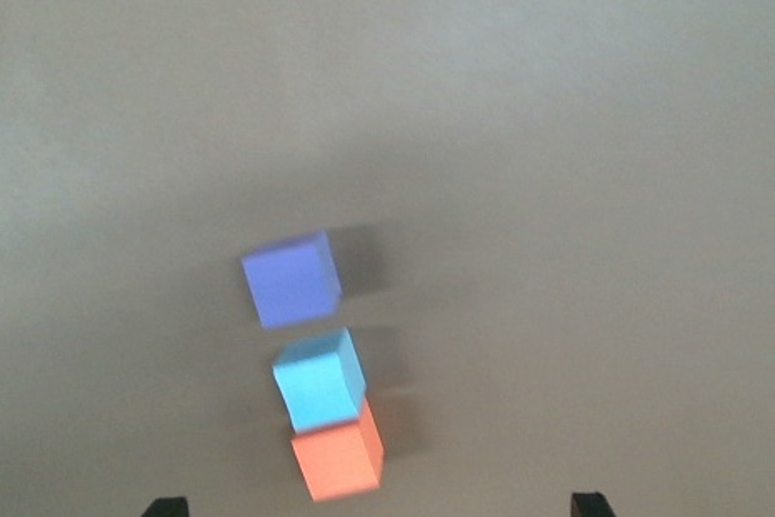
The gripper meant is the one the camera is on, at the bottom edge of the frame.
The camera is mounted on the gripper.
Relative to my fingers, the blue block seen at (317, 371) is on my left.
To line up with the orange block seen at (340, 457), the gripper must shift left.
